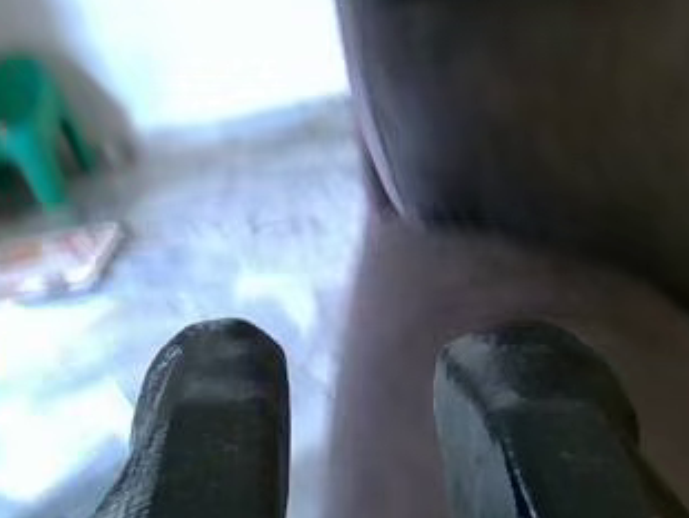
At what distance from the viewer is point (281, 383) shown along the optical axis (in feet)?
0.295

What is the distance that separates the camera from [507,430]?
0.237ft

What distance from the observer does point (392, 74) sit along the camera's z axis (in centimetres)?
70.5

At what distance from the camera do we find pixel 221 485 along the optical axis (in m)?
0.066

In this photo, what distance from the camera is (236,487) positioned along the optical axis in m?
0.067

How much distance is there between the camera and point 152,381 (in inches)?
3.49
